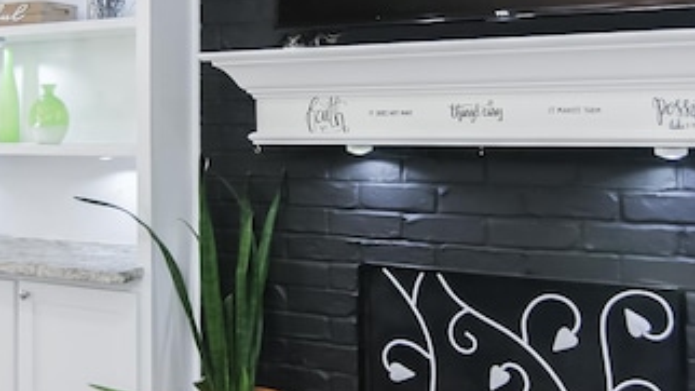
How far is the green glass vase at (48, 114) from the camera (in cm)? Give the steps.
Edge pixels: (48, 83), (48, 144)
Actual span ≈ 19.2 cm
Apparent span = 144 - 83 = 61 px
Focal length ≈ 750 px
Distance from the camera = focal length × actual span / apparent span = 750 × 19.2 / 61 = 236.1 cm
